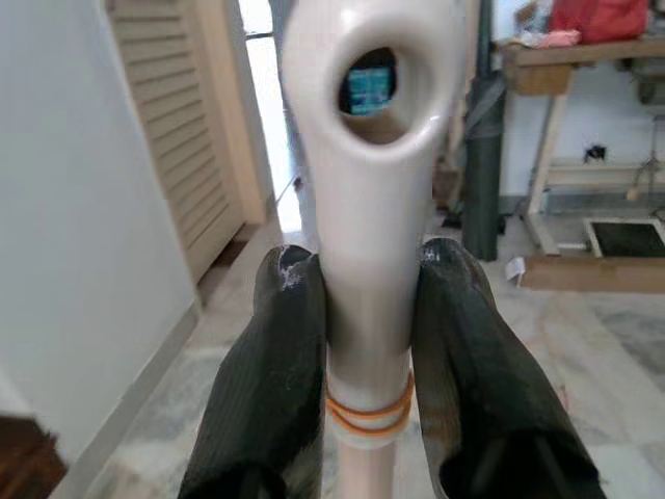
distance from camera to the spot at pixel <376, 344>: 4 in
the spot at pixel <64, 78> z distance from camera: 32 in
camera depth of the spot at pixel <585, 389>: 37 in
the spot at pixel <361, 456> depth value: 5 in
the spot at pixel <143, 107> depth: 47 in
